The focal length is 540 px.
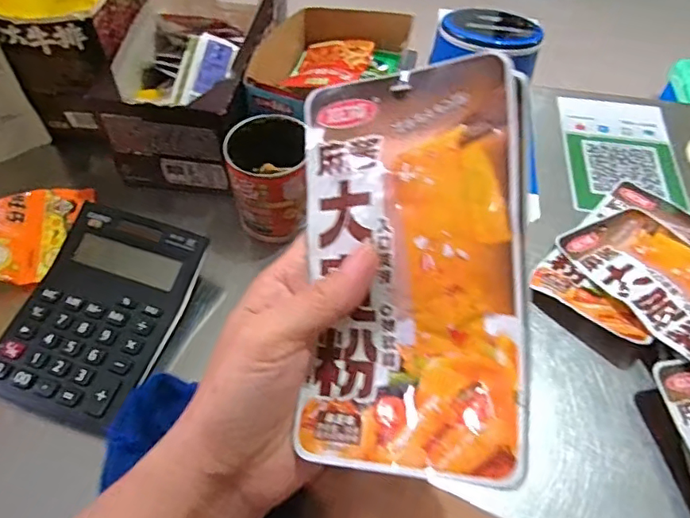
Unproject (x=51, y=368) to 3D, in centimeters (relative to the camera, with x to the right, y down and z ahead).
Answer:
(-18.4, 6.8, 33.6)

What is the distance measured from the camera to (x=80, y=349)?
13.49 inches

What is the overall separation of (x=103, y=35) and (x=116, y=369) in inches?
9.50

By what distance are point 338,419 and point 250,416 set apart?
3.6cm

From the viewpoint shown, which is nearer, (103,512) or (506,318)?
(506,318)

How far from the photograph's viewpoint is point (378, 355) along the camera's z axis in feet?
0.710

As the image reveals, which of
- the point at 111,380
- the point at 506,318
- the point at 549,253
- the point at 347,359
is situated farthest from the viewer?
the point at 549,253

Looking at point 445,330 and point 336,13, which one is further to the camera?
point 336,13

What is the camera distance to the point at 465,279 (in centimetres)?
20.0

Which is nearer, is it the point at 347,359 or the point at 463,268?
the point at 463,268

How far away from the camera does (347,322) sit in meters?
0.226

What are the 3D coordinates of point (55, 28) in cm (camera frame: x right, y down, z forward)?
(-20.2, -16.0, 37.4)

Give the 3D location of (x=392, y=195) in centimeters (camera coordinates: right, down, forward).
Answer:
(1.9, -2.5, 21.5)

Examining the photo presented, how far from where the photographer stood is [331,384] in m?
0.221

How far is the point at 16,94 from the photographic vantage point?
16.71 inches

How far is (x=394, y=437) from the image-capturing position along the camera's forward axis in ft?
0.668

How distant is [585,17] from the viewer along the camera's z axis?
2520 mm

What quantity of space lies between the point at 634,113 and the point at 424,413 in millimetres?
446

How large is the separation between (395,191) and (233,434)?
11.2cm

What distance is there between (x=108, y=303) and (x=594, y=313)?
32.9cm

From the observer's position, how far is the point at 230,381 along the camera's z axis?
0.658 feet

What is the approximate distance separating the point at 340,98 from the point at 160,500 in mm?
181

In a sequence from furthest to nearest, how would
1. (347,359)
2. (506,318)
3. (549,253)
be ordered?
(549,253) → (347,359) → (506,318)
